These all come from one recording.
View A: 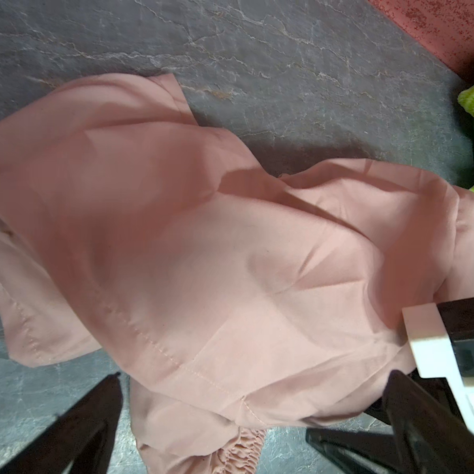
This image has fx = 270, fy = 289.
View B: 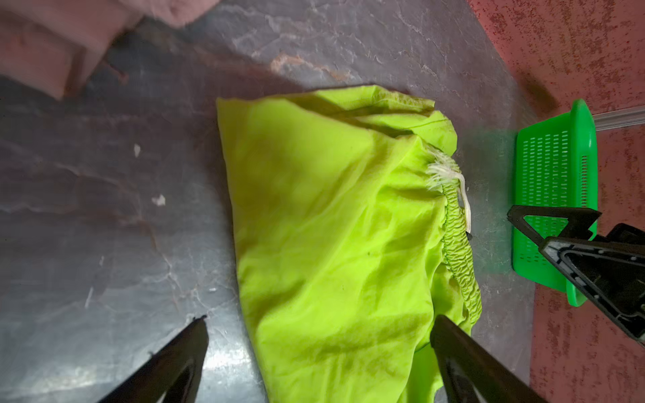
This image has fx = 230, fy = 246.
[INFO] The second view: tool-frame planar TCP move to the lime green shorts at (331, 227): 0.01 m right, then 0.00 m up.
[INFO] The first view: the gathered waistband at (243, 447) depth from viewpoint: 0.23 m.
